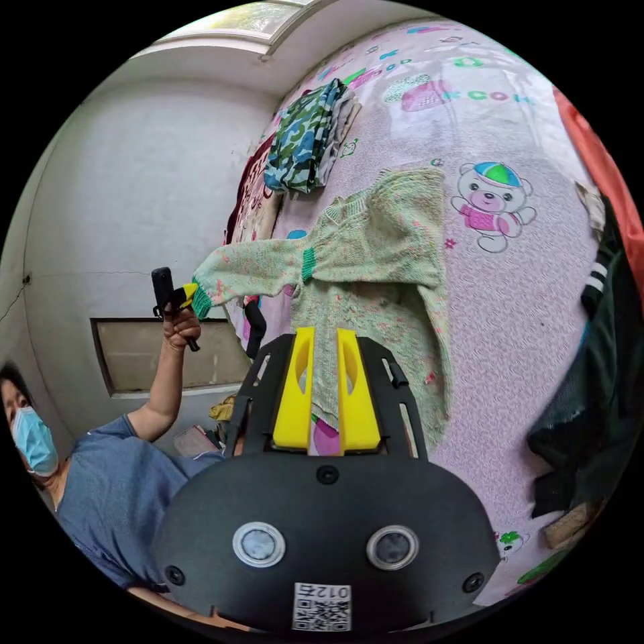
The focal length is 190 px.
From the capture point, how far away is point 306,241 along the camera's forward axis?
510 millimetres

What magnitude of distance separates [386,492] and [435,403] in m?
0.280

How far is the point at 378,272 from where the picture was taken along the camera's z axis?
0.320 metres

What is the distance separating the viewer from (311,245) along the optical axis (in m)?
0.499

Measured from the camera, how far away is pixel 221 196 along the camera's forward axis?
1.572 metres

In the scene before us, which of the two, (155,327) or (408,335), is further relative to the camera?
(155,327)

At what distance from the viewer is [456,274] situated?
0.245 metres

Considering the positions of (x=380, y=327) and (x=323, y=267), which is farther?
(x=323, y=267)

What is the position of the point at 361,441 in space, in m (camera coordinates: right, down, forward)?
(0.014, 0.041, 0.060)

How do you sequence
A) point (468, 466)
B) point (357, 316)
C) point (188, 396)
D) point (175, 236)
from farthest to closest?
point (188, 396) > point (175, 236) > point (357, 316) > point (468, 466)

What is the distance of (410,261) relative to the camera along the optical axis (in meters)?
0.251

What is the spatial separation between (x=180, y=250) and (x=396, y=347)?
219.5cm

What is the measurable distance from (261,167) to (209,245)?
104.6cm

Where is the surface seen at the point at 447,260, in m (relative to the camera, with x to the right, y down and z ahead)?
(0.199, -0.108, 0.255)

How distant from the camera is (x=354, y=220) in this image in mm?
373

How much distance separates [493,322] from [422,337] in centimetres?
11.6

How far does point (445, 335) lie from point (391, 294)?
0.131m

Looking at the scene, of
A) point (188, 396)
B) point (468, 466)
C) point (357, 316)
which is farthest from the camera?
point (188, 396)

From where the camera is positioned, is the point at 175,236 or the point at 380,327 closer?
the point at 380,327

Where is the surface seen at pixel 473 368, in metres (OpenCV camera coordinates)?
(0.223, 0.061, 0.225)

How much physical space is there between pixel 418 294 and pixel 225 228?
215.4 cm

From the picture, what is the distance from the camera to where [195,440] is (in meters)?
1.959

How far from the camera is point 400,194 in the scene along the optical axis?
234 millimetres
